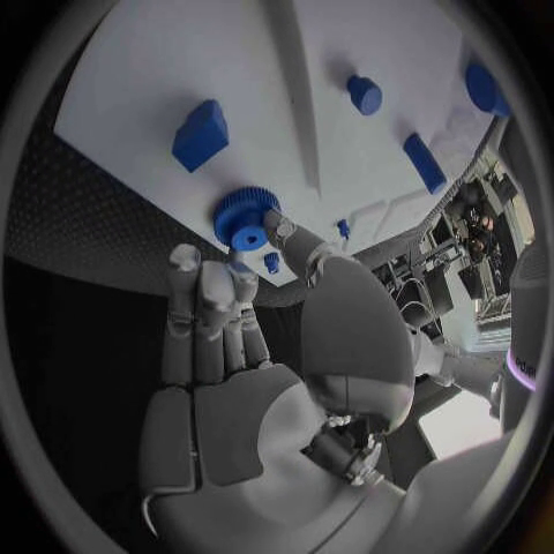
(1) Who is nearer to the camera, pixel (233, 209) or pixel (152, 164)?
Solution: pixel (152, 164)
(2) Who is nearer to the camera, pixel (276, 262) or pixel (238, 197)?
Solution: pixel (238, 197)
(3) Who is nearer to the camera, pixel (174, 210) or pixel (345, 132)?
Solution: pixel (345, 132)
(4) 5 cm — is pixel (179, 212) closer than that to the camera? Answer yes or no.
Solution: no
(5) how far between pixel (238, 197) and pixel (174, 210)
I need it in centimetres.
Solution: 5.1
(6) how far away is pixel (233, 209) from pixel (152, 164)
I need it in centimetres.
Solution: 6.1
